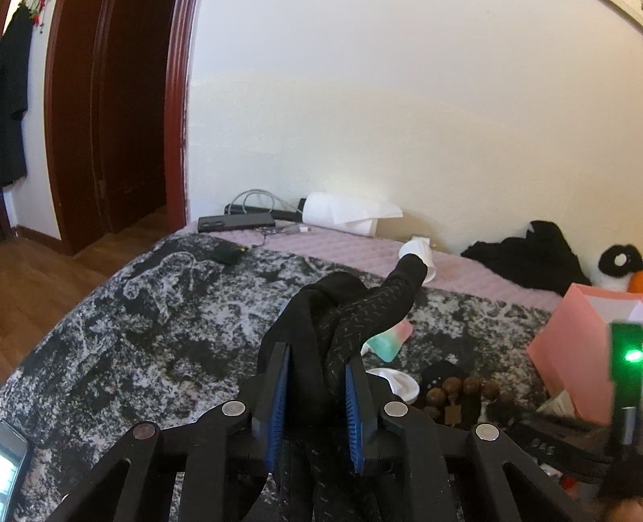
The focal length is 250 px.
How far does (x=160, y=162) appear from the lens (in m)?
1.561

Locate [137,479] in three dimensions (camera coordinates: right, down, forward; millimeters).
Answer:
(-42, 48, 44)

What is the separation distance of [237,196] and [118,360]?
576 millimetres

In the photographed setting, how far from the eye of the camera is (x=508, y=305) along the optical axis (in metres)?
0.441

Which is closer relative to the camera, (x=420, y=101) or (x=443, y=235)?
(x=420, y=101)

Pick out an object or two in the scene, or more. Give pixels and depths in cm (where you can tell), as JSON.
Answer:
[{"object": "pink paper bag", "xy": [579, 353]}, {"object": "white cup", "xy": [409, 248]}, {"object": "pink-and-green block", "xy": [391, 339], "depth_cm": 34.7}, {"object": "black sock", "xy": [361, 314], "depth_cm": 12.3}, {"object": "black phone", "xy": [236, 222], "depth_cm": 60.5}, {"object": "paper roll", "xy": [341, 213], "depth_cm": 59.3}]

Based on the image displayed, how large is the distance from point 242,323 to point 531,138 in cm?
70.0

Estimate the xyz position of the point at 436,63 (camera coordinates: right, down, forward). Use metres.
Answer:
(0.250, -0.451, 0.467)

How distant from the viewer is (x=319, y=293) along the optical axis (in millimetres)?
132

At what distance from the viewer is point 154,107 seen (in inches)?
51.72

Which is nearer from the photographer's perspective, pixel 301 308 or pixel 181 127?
pixel 301 308

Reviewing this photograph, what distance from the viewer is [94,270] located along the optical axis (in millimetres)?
1158

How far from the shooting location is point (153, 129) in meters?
1.388

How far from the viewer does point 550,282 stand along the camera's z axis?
1.631ft

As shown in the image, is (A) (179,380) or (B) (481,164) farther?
(B) (481,164)

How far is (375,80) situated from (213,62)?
43.0 centimetres

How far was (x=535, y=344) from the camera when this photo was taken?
0.331 meters

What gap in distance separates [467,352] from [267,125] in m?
0.644
